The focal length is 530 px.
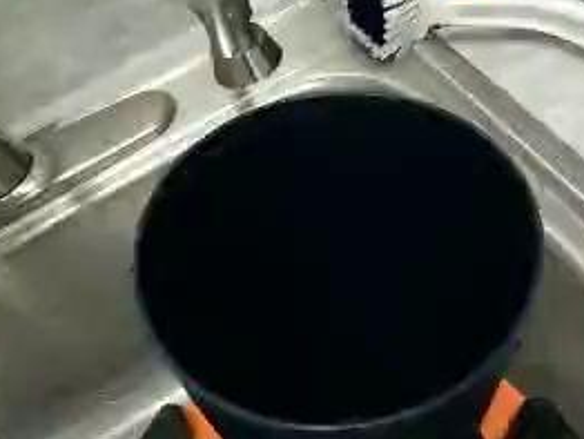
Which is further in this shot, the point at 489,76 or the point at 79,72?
the point at 79,72

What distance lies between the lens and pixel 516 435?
126 mm

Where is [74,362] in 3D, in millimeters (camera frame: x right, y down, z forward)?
(-182, 122, 457)

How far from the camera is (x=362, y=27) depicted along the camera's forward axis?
373 millimetres

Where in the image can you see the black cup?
[344, 266]

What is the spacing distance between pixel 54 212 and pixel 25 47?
0.135 m

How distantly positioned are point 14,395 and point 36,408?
0.026 m

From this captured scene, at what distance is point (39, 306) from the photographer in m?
0.416

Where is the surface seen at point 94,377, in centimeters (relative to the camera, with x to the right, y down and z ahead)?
(-17.2, 14.1, 47.2)

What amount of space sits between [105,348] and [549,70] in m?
0.399

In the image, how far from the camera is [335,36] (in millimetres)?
409

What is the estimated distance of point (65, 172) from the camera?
0.393 meters

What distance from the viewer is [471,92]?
33.3cm

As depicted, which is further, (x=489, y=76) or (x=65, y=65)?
(x=65, y=65)

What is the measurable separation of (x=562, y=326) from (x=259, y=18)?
1.075ft

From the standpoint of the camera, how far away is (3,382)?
1.444 ft

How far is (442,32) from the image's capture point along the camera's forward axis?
36.7cm
